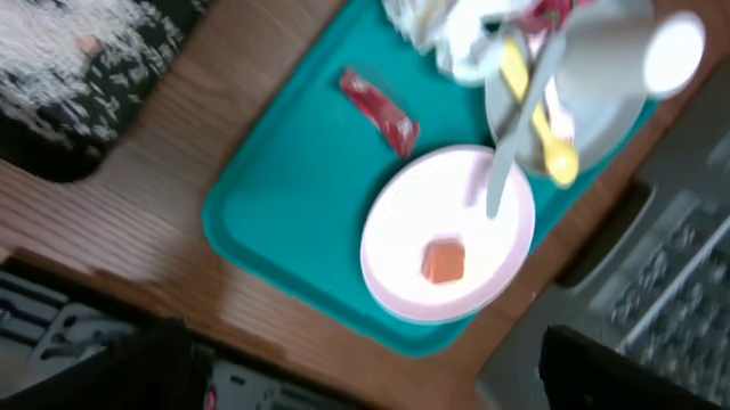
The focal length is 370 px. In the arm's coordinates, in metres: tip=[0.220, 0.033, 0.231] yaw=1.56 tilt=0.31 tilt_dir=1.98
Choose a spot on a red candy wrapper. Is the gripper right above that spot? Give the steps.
Red candy wrapper: pixel (396, 125)
Spot straight below the gripper: (286, 155)
Error right in the image: about 0.091 m
Error up in the image: about 0.025 m
Image right, in the arm's axes = (cos(yaw), sin(yaw)) = (cos(1.56), sin(1.56)) = (0.011, 1.000)
Image up, in the arm's axes = (-sin(yaw), cos(yaw)) = (-1.000, 0.011)
Move = error right * image right + error up * image up = 0.091 * (0.011, 1.000) + 0.025 * (-1.000, 0.011) = (-0.024, 0.091) m
Target = tip + move = (0.220, 0.033) + (-0.024, 0.091) = (0.196, 0.124) m
Length of the move = sqrt((-0.024)^2 + 0.091^2) = 0.094 m
Lined up (within 0.02 m)? 0.094 >= 0.02, so no
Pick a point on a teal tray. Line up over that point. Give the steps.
Teal tray: pixel (315, 163)
Spot straight below the gripper: (286, 155)
Error right in the image: about 0.024 m
Error up in the image: about -0.008 m
Image right, in the arm's axes = (cos(yaw), sin(yaw)) = (cos(1.56), sin(1.56)) = (0.011, 1.000)
Image up, in the arm's axes = (-sin(yaw), cos(yaw)) = (-1.000, 0.011)
Move = error right * image right + error up * image up = 0.024 * (0.011, 1.000) + (-0.008) * (-1.000, 0.011) = (0.008, 0.024) m
Target = tip + move = (0.220, 0.033) + (0.008, 0.024) = (0.228, 0.057) m
Length of the move = sqrt(0.008^2 + 0.024^2) = 0.025 m
Lined up before the move (within 0.02 m)? 0.025 >= 0.02, so no
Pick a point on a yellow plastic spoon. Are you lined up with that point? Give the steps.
Yellow plastic spoon: pixel (561, 154)
Spot straight below the gripper: (286, 155)
Error right in the image: about 0.257 m
Error up in the image: about -0.003 m
Image right, in the arm's axes = (cos(yaw), sin(yaw)) = (cos(1.56), sin(1.56)) = (0.011, 1.000)
Image up, in the arm's axes = (-sin(yaw), cos(yaw)) = (-1.000, 0.011)
Move = error right * image right + error up * image up = 0.257 * (0.011, 1.000) + (-0.003) * (-1.000, 0.011) = (0.006, 0.257) m
Target = tip + move = (0.220, 0.033) + (0.006, 0.257) = (0.226, 0.290) m
Length of the move = sqrt(0.006^2 + 0.257^2) = 0.257 m
Lined up (within 0.02 m)? 0.257 >= 0.02, so no
